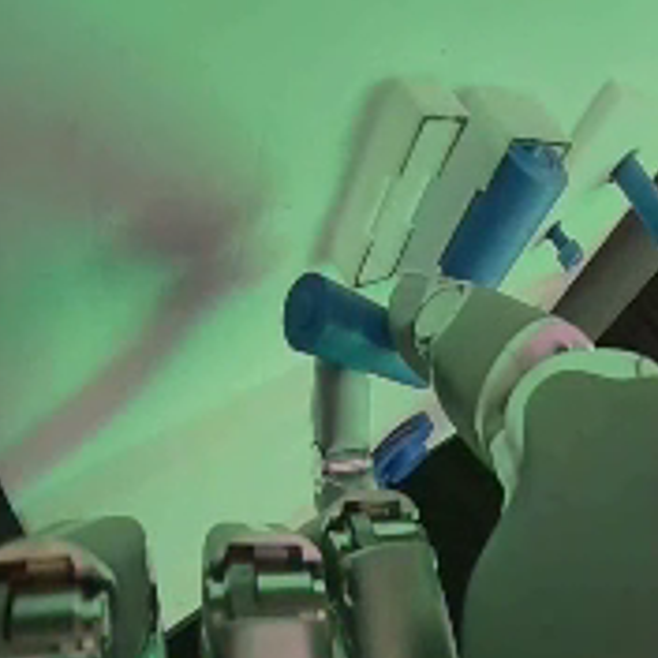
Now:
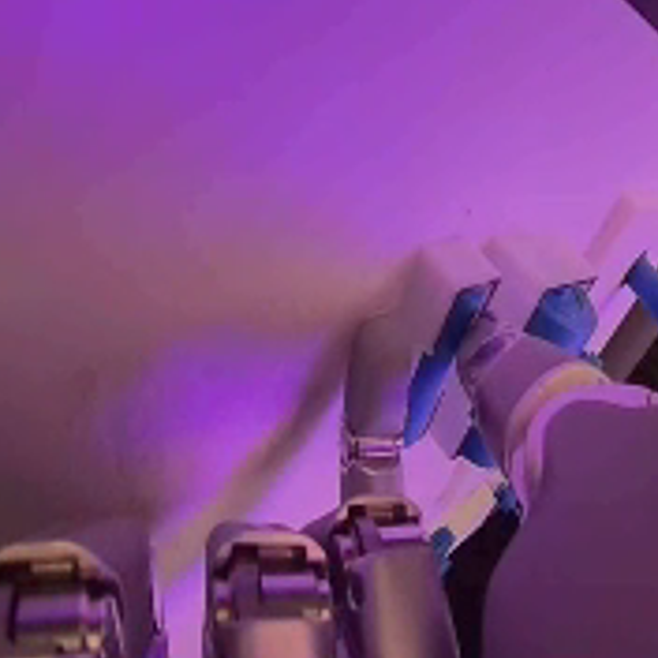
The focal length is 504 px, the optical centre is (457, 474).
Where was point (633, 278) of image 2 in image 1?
[623, 175]
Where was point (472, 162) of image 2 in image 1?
[447, 2]
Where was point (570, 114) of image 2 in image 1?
out of view
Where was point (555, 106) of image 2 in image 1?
out of view
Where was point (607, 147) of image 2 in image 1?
[592, 24]
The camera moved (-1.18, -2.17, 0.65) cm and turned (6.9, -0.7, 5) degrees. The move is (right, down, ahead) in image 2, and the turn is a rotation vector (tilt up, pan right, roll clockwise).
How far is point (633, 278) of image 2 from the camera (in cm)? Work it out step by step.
Match in image 1: (623, 175)
Lens distortion: too large to triangulate
Depth by eye ≈ 24.0 cm
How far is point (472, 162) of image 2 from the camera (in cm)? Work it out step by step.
Match in image 1: (447, 2)
Lens distortion: too large to triangulate
Depth by eye ≈ 10.6 cm
